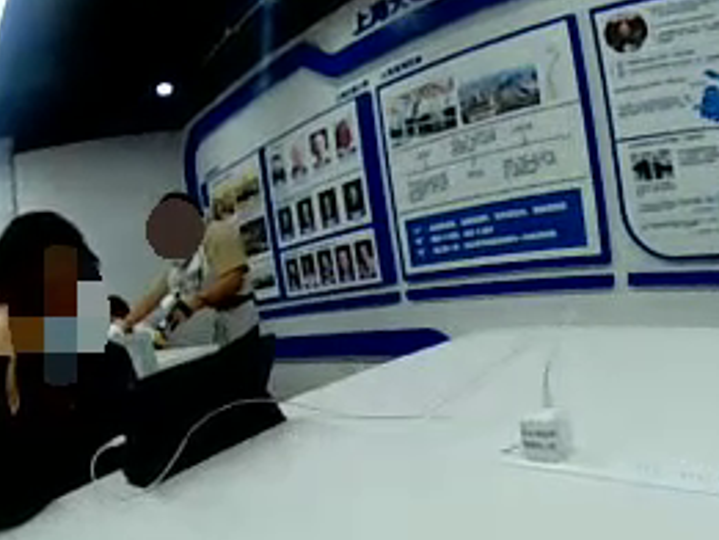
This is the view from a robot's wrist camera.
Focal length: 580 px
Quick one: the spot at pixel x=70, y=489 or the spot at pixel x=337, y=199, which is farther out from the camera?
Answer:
The spot at pixel x=337, y=199.
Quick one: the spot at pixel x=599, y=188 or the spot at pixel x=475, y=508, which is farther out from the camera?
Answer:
The spot at pixel x=599, y=188.
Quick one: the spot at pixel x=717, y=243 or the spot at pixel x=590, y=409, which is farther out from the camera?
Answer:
The spot at pixel x=717, y=243.
